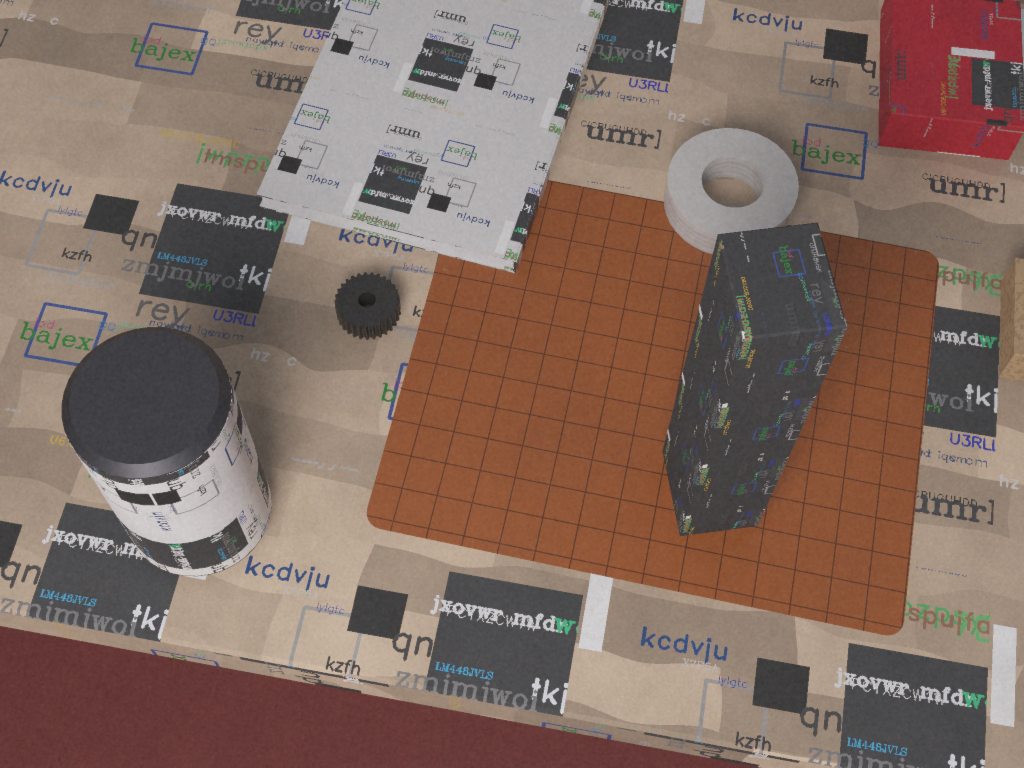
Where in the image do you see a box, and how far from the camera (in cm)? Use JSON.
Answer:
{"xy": [750, 374], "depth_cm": 51.8}

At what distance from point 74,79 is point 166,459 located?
321 mm

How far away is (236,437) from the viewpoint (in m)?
0.578

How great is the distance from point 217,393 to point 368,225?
196 millimetres

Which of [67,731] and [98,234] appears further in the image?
[67,731]

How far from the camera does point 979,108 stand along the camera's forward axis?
74.0cm

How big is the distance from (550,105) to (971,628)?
33.8 centimetres

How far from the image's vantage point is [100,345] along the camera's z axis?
57.1 centimetres

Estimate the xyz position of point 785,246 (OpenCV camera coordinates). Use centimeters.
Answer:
(9.7, -4.9, 50.9)

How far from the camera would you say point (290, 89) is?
30.62 inches

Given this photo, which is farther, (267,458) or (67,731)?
(67,731)

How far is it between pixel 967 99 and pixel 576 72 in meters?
0.204

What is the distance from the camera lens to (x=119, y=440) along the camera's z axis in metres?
0.550

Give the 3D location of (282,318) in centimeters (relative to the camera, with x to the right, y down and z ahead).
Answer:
(-11.4, -3.3, 71.4)

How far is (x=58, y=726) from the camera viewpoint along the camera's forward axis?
150.3 cm

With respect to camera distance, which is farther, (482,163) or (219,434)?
(482,163)

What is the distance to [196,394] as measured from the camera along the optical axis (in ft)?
1.834

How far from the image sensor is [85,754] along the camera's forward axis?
4.888 ft
